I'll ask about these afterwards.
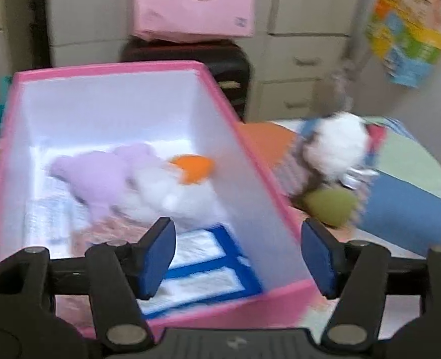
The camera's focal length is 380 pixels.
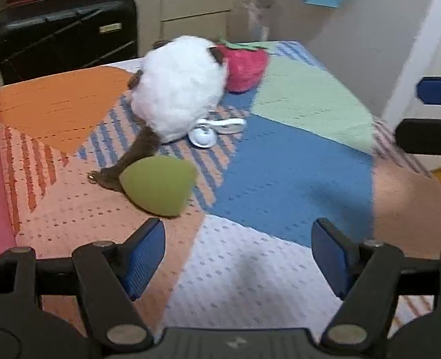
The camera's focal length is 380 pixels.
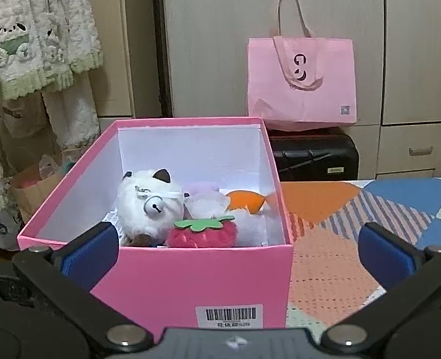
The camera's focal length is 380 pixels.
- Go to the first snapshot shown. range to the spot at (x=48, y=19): 91.3cm
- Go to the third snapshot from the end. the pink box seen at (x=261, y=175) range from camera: 29.2cm
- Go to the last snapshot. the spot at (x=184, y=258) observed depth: 24.7cm
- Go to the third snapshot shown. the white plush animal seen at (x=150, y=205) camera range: 36.0cm
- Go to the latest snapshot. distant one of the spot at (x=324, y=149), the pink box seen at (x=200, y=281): the spot at (x=324, y=149)
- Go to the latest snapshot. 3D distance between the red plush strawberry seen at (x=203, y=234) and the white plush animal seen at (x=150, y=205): 5.9cm
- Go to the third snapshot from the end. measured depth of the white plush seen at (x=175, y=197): 32.6cm
